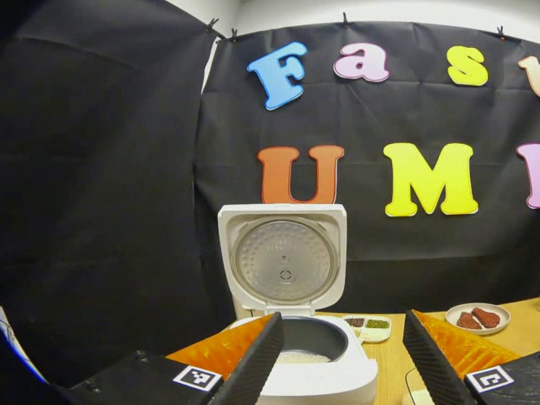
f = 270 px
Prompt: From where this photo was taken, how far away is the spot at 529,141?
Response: 54.5 cm

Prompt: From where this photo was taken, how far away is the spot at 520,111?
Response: 55.7 cm

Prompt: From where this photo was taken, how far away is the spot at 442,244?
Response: 70.2 cm

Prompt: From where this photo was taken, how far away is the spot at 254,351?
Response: 10.3 cm

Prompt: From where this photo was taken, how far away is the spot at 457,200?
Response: 68.8 cm

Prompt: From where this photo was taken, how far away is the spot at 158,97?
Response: 84.5 cm

